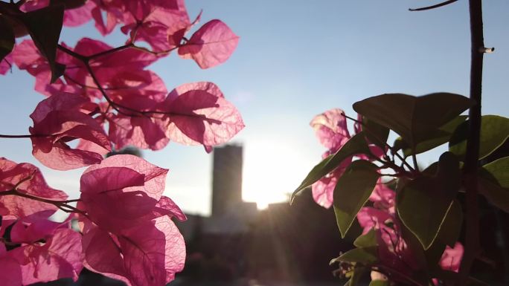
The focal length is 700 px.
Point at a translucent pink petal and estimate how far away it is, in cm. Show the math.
Pixel: (141, 168)
Endpoints: (103, 160), (164, 184)
Size in the image = √((164 − 103)² + (184 − 160)²) = 66 px
Physical size ≈ 3.0 cm
Distance = focal length × physical size ÷ size in the image = 700 × 3.0 ÷ 66 = 31.8 cm
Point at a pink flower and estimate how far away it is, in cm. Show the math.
Pixel: (334, 143)
Endpoints: (327, 208), (339, 109)
Size in the image = √((339 − 327)² + (208 − 109)²) = 100 px
Physical size ≈ 5.9 cm
Distance = focal length × physical size ÷ size in the image = 700 × 5.9 ÷ 100 = 41.3 cm
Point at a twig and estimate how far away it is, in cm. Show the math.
Pixel: (379, 140)
Endpoints: (342, 113), (414, 170)
Size in the image = √((414 − 342)² + (170 − 113)²) = 92 px
Physical size ≈ 4.5 cm
Distance = focal length × physical size ÷ size in the image = 700 × 4.5 ÷ 92 = 34.2 cm
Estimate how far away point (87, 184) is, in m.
0.310
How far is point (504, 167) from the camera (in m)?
0.310
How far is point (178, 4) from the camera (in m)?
0.408
